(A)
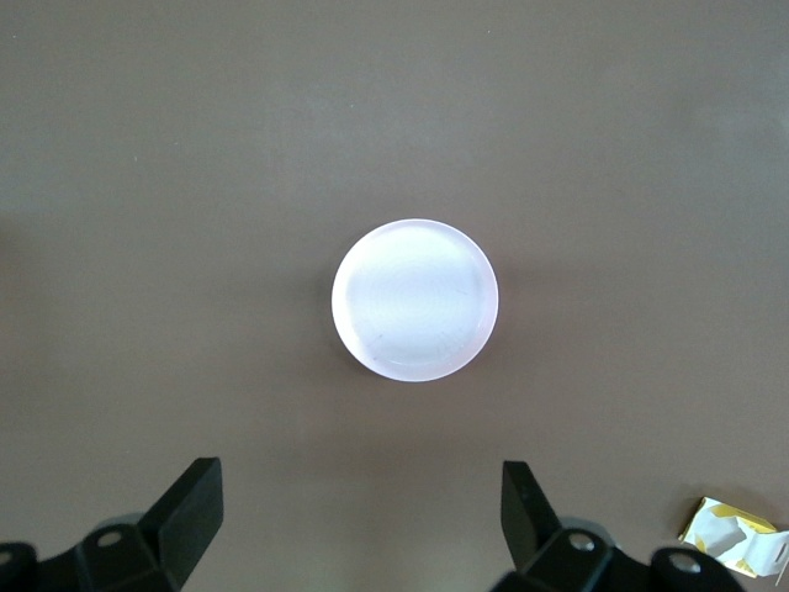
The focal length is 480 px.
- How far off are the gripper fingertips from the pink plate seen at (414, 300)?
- Around 38.8 centimetres.
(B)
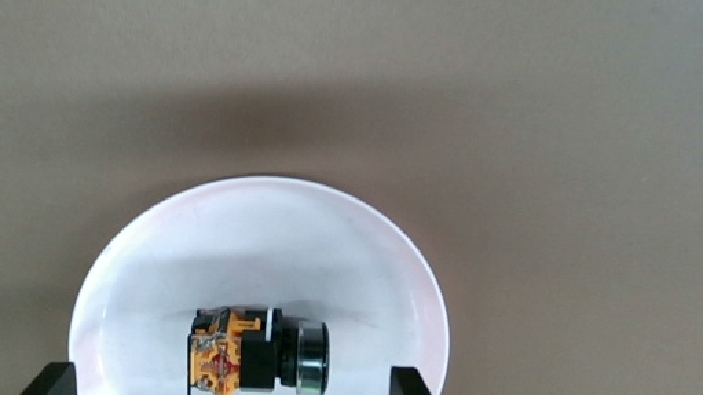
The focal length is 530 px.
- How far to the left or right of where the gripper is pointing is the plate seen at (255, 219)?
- 0.3 centimetres to the right.
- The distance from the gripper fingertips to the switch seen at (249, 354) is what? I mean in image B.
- Around 8.3 centimetres.
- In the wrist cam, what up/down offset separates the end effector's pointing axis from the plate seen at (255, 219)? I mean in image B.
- 3.3 centimetres up.
